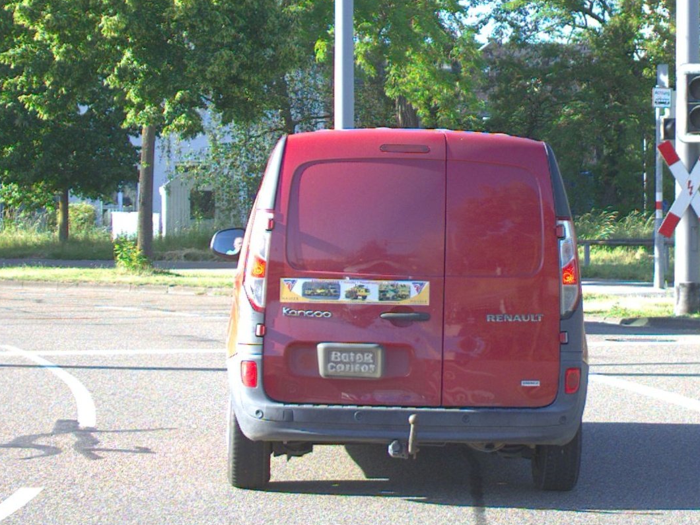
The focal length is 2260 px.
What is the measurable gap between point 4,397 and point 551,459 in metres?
6.66

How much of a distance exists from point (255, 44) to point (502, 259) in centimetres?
3055

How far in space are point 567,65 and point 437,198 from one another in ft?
148

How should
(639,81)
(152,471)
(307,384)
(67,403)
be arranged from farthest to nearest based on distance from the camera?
(639,81)
(67,403)
(152,471)
(307,384)

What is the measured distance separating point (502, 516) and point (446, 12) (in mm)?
36466

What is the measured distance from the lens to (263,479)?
10543 mm

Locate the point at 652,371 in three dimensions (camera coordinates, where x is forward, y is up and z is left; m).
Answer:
(19.53, -0.94, -2.62)

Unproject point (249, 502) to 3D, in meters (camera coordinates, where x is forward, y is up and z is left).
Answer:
(10.82, -1.14, 0.47)

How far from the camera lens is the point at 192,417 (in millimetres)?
14908

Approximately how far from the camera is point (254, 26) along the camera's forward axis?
130 feet

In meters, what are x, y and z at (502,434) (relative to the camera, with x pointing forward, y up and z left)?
(10.21, -0.77, -0.69)

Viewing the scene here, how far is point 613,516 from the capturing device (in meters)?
10.4

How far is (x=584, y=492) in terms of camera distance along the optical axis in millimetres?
10661

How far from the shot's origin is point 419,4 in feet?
145

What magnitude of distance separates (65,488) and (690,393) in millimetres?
7323

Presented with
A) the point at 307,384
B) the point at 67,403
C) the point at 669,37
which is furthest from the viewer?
the point at 669,37

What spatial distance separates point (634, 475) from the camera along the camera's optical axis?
39.3 ft

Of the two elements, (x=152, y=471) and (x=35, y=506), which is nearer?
(x=35, y=506)

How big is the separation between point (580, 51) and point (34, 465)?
1753 inches

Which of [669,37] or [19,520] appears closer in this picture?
[19,520]

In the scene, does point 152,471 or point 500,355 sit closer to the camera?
point 500,355

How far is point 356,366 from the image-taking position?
1030cm

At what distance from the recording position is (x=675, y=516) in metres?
10.5
